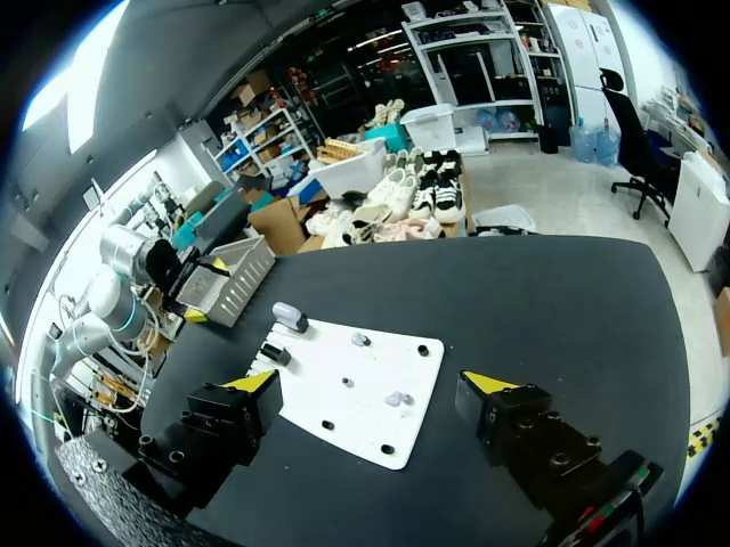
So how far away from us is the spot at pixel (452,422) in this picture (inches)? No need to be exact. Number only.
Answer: 8
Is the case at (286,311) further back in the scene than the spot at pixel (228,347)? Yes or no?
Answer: no
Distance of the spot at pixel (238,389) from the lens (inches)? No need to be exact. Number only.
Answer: 3
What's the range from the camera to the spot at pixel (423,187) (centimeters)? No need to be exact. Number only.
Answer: 88
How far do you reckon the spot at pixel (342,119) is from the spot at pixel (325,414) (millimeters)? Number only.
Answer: 4100
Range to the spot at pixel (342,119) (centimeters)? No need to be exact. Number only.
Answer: 318
